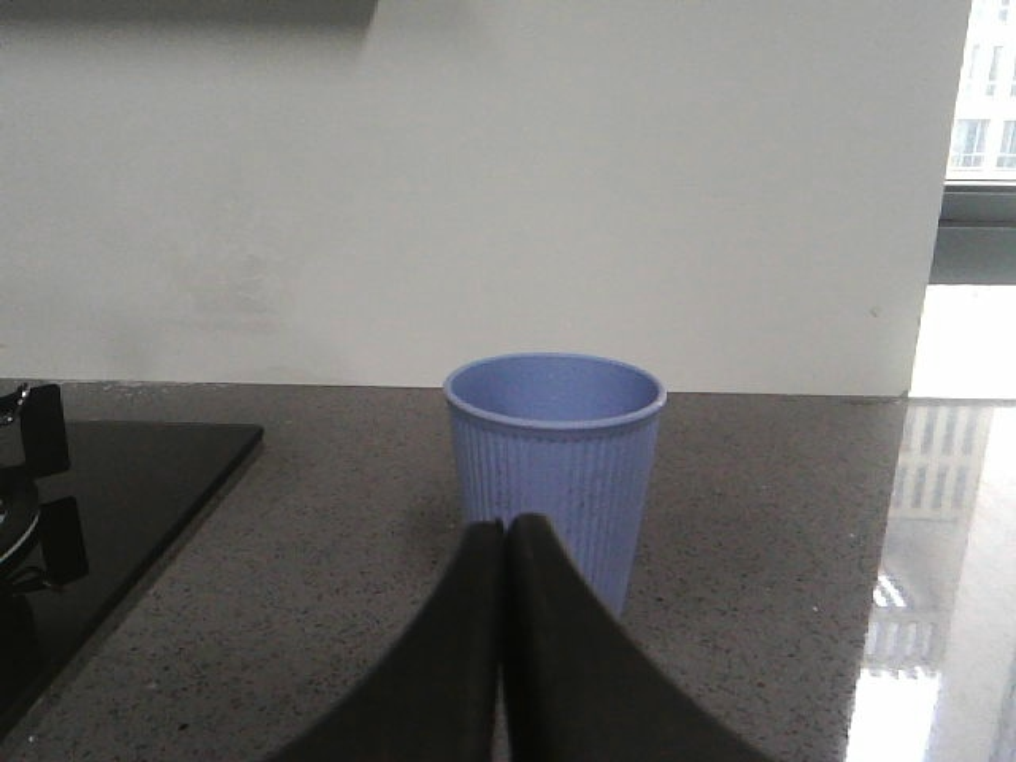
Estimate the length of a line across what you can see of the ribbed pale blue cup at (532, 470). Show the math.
True size: about 7.0 cm
Edges: (456, 455), (646, 493)
Apparent size = sqrt((646 - 456)^2 + (493 - 455)^2) = 194 px
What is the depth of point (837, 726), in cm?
27.7
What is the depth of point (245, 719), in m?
0.27
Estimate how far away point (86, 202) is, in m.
0.57
